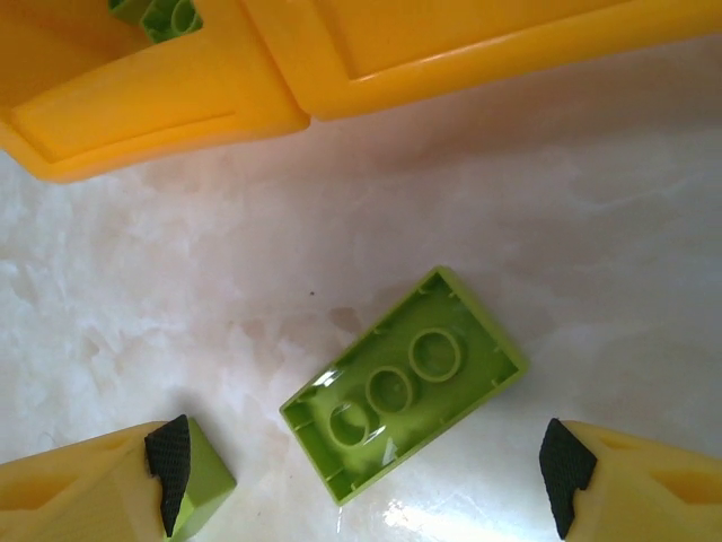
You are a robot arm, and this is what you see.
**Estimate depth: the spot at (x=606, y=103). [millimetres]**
Around 103 millimetres.

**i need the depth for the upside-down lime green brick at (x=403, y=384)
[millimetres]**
Roughly 116 millimetres.

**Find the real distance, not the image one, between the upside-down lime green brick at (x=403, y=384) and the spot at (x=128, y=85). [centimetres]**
My estimate is 10.9 centimetres.

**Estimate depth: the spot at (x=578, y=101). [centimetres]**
Somewhere near 10.6 centimetres.

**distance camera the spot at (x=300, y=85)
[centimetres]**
Estimated at 9.8 centimetres.

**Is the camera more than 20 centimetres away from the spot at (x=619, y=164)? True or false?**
False

